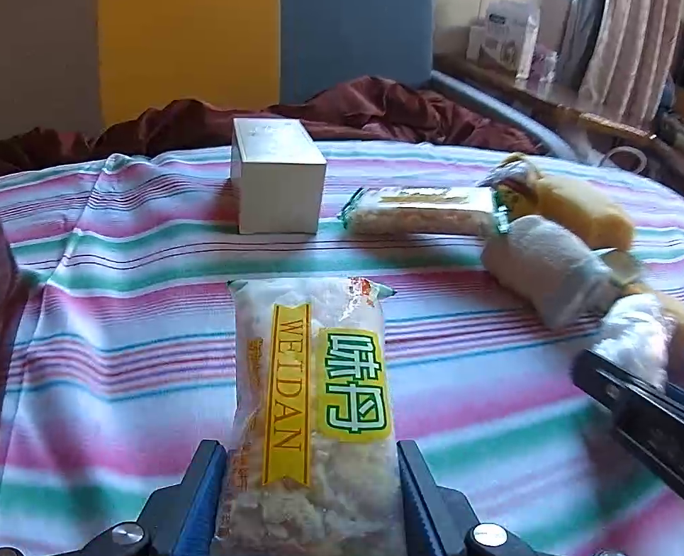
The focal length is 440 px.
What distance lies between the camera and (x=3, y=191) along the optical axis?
1.017ft

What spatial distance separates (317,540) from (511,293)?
0.219 m

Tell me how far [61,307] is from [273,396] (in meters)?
0.149

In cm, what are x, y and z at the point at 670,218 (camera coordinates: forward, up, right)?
(49.1, 10.2, 47.1)

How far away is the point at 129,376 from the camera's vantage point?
170mm

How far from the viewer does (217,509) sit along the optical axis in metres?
0.092

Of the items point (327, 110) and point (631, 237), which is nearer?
point (631, 237)

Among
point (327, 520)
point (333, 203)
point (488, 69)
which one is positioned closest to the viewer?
point (327, 520)

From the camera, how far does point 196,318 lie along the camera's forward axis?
20.4 cm

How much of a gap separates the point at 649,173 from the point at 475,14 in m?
0.981

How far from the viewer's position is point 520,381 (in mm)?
201

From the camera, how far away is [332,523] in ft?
0.290

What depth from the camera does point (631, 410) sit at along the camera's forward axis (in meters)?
0.117

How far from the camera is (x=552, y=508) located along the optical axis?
0.143m

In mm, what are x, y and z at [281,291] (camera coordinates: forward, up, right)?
(141, -4, -19)

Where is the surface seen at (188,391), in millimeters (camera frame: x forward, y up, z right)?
(168, -46, -63)

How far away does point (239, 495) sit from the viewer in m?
0.092

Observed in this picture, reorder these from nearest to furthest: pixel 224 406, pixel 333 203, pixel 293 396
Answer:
pixel 293 396 < pixel 224 406 < pixel 333 203

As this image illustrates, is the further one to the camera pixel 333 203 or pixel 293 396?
pixel 333 203

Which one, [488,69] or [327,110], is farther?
[488,69]

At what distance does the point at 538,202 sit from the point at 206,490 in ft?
1.010

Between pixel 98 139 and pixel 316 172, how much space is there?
0.318 meters

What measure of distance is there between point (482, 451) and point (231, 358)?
11.6cm
